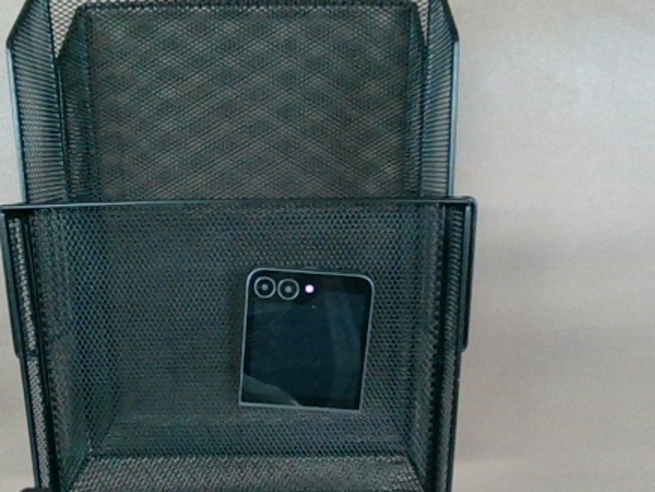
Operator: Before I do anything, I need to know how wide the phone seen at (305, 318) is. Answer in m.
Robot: ~0.071 meters
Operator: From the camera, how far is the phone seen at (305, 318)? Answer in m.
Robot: ~0.331 meters
